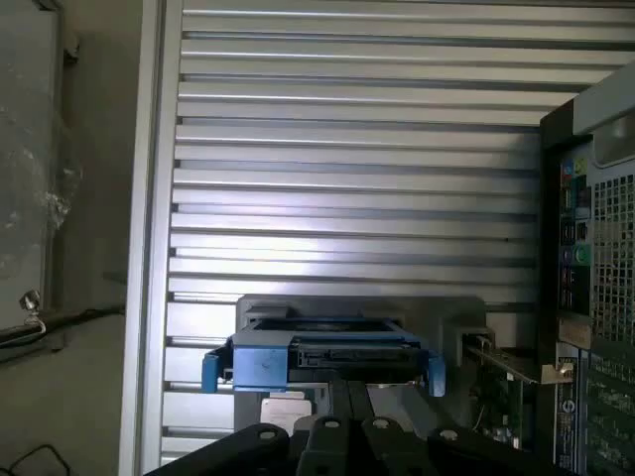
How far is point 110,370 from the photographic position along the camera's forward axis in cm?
119.4

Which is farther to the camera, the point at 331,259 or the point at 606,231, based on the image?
the point at 331,259

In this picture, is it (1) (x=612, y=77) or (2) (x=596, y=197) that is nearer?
(1) (x=612, y=77)

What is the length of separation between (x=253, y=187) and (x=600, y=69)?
328 millimetres

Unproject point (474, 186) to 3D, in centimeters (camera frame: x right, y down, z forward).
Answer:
(14.0, -4.9, 34.4)

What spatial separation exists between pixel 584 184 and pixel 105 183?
128.2cm

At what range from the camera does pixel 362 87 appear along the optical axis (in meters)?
0.351

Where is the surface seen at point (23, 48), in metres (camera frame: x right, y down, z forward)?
(-0.870, -0.577, 1.146)

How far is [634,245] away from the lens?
248mm

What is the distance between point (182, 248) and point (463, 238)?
0.823 ft

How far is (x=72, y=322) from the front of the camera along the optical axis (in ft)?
1.528

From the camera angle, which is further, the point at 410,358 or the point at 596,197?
the point at 596,197

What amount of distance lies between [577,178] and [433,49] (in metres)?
0.167

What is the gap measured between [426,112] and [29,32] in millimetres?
1345

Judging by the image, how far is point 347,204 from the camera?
13.64 inches

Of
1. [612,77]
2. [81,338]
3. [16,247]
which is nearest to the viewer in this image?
[612,77]

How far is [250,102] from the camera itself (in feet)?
1.163

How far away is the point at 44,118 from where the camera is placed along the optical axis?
1065mm

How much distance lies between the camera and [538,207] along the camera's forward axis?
1.117 feet

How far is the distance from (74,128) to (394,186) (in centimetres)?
127.2

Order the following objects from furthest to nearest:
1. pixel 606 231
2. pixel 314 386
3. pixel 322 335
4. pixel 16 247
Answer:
pixel 16 247 > pixel 606 231 > pixel 322 335 > pixel 314 386

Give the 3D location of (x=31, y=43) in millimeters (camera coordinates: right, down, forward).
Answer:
(-847, -592, 1146)

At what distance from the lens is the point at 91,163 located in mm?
1231
